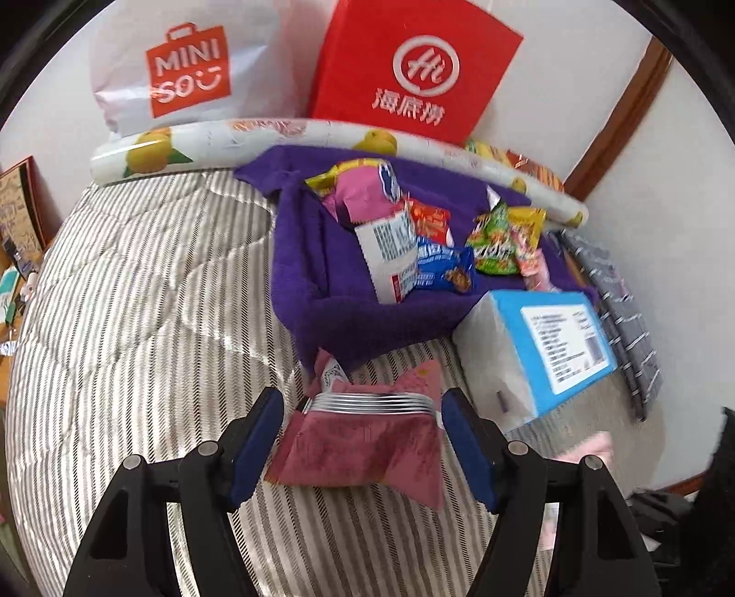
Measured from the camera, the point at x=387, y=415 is 5 inches away.
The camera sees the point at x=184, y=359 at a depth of 6 inches.
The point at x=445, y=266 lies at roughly 9 inches from the camera.
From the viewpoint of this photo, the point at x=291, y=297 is 6 inches away.
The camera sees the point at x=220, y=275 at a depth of 7 inches.
